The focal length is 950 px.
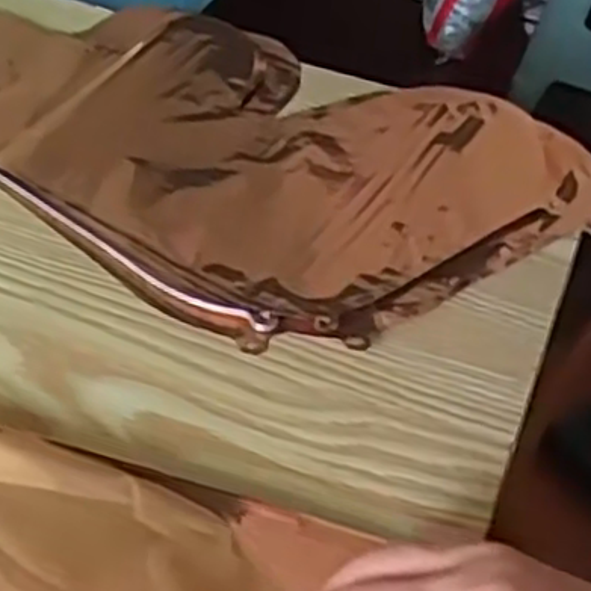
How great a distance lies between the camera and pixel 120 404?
0.392 m

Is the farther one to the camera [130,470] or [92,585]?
[130,470]

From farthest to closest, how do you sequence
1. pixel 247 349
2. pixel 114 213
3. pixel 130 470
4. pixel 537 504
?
pixel 537 504 → pixel 114 213 → pixel 247 349 → pixel 130 470

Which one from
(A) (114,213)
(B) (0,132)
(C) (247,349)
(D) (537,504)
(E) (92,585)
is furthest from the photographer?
(D) (537,504)

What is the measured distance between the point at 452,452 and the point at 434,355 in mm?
51

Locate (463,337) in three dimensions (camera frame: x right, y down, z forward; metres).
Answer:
(0.075, 0.019, 0.438)

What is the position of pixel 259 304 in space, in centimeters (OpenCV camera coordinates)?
(-1.7, 0.4, 43.5)

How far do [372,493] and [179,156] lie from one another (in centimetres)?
22.5

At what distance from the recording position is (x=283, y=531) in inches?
13.60

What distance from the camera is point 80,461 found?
358 millimetres

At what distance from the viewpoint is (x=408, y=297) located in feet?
1.468

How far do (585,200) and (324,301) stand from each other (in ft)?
0.548

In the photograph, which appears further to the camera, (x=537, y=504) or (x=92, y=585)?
(x=537, y=504)

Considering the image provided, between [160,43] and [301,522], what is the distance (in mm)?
349

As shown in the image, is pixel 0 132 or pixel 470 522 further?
pixel 0 132

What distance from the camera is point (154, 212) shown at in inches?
18.79

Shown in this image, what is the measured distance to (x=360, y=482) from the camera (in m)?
0.376

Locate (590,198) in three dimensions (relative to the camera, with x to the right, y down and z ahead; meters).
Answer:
(0.154, -0.051, 0.514)

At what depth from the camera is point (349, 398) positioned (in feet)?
1.330

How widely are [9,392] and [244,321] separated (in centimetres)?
10.8

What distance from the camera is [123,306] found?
43.3 cm

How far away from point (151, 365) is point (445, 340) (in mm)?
131

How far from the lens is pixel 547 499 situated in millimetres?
799
